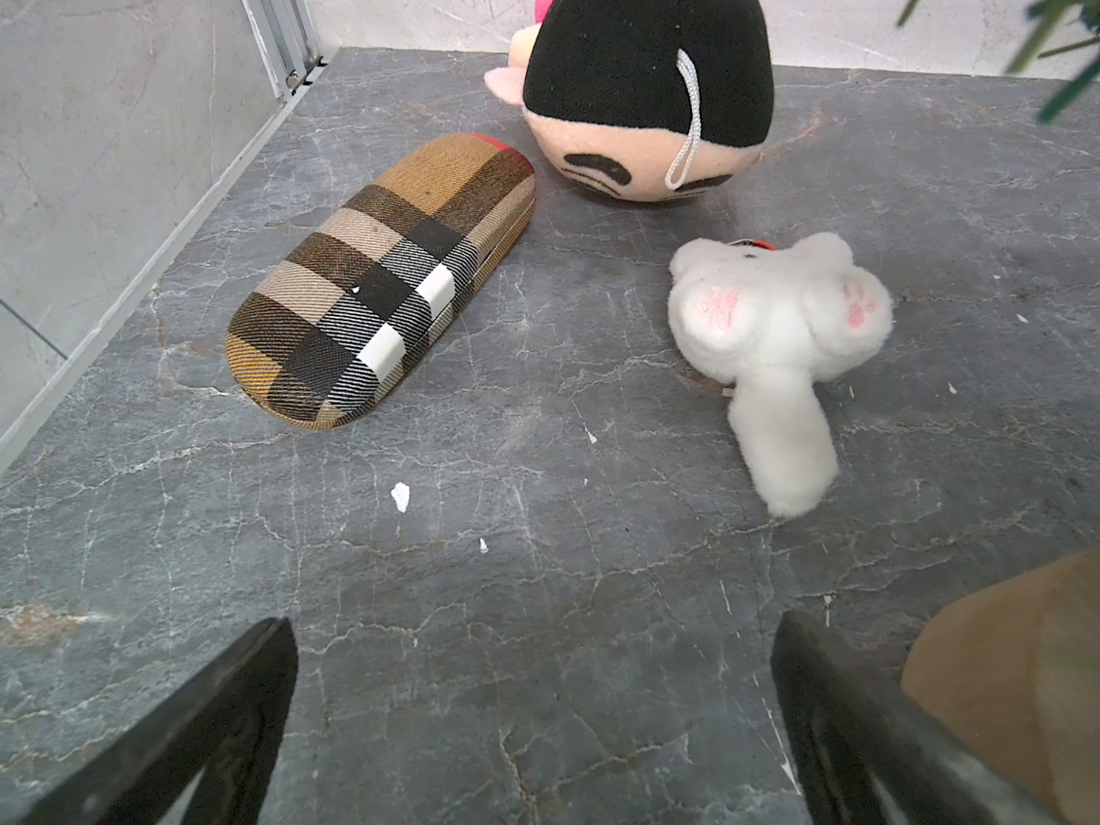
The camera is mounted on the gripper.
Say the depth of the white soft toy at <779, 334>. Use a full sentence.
The distance between the lens and the white soft toy at <779, 334> is 16.7 centimeters.

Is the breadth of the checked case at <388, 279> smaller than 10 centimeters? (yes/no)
Yes.

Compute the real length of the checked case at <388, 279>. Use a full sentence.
Lengthwise, the checked case at <388, 279> comes in at around 15.5 centimeters.

